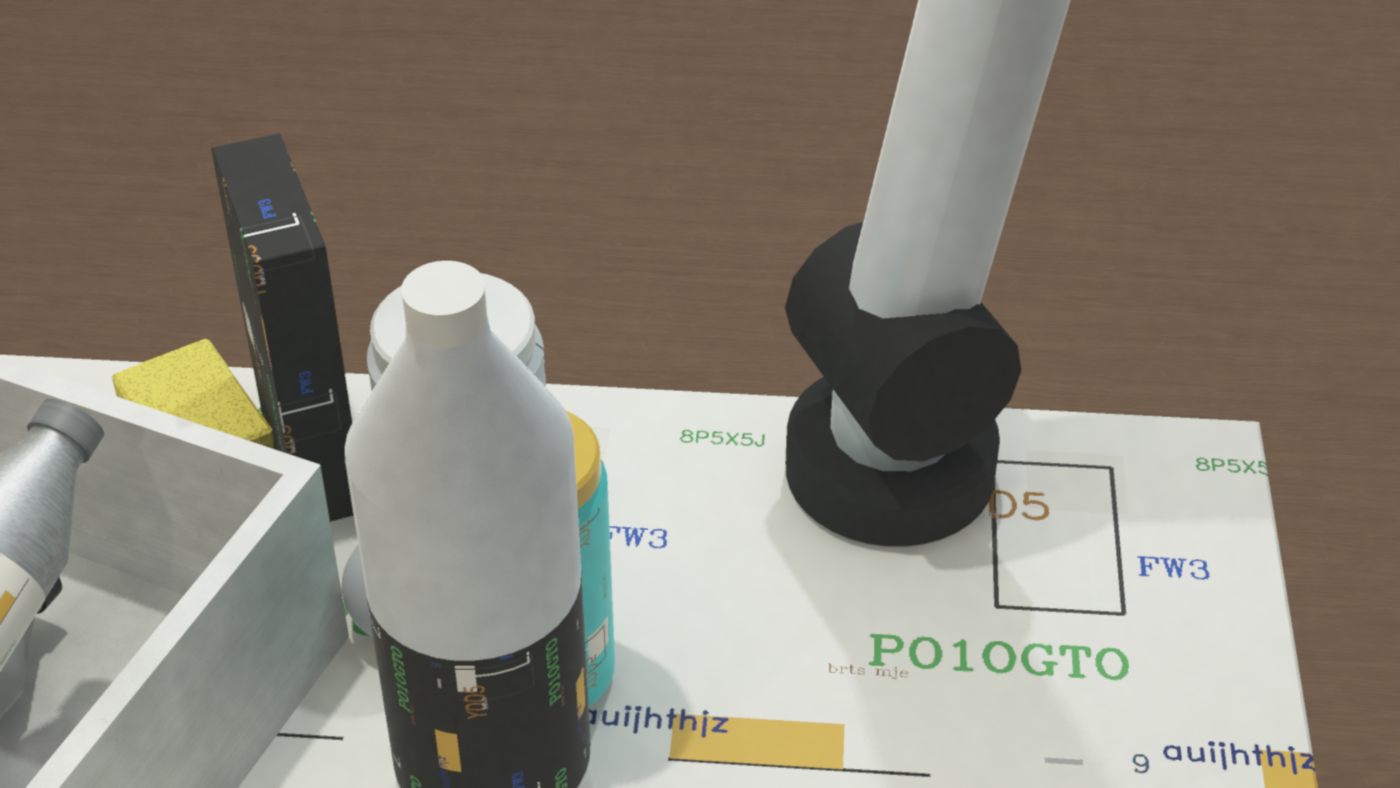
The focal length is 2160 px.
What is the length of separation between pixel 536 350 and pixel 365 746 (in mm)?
206

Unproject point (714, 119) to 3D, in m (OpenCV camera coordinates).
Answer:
(0.016, -0.306, 2.408)

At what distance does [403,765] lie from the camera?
3.047 feet

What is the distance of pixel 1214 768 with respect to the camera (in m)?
1.01

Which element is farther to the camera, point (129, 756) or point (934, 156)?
point (934, 156)

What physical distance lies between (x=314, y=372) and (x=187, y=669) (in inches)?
7.25

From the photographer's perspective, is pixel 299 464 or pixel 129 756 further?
pixel 299 464

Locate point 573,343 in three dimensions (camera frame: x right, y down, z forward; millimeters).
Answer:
(-125, -50, 2136)

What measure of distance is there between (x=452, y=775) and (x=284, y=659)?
0.452 ft

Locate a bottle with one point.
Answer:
[471, 552]

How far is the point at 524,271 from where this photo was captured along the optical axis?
221.6cm

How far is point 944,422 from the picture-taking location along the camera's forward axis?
106.4 cm

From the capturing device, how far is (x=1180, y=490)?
3.738ft

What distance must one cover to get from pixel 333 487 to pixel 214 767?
183mm

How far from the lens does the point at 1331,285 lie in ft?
7.22

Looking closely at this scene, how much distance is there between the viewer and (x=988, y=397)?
1066 millimetres

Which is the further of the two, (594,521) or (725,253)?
(725,253)

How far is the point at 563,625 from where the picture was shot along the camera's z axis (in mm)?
873
